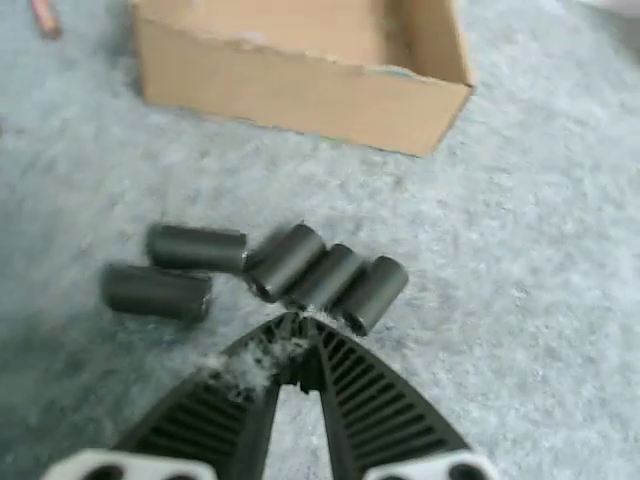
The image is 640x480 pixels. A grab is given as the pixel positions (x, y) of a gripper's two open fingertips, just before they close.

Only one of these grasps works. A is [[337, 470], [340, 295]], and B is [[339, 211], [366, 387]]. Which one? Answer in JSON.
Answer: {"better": "B", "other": "finger_hits_object"}

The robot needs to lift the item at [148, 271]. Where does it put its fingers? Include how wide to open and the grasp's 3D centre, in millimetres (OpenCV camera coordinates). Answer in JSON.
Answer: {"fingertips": [[321, 353], [325, 216]], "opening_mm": 64, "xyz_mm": [-3, 16, 188]}

